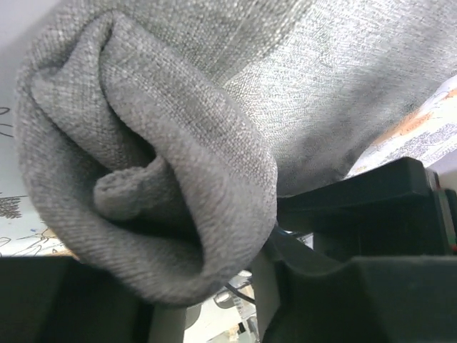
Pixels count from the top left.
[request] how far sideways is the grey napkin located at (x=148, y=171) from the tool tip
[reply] 0.7 in to the left.
